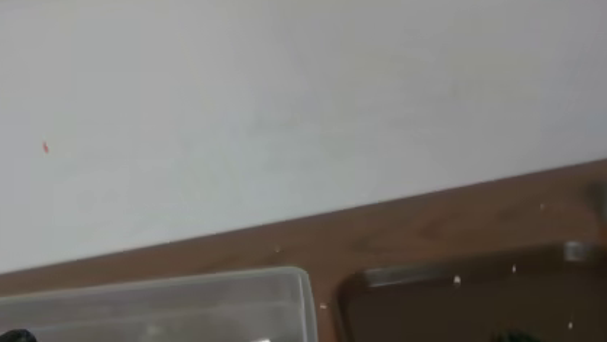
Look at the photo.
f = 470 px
What's the distance from my viewpoint to point [284, 277] in mm? Digits only.
383
Could you figure out which of point [490, 102] and point [199, 77] is farther away?
point [490, 102]
What is the direct line distance between point [119, 332] and point [278, 36] in mm? Digits only.
387
What is the distance between point [490, 102] and point [374, 109], measured point to point in mm? Digits only.
167
How far into the scene is point [374, 109], counting from the camera in mm? Digits only.
650
What is the distance between the camera and point [278, 36] in mm? Digits only.
592
In this image, is point [119, 332] over 600 mm away from the camera? (yes/no)
no
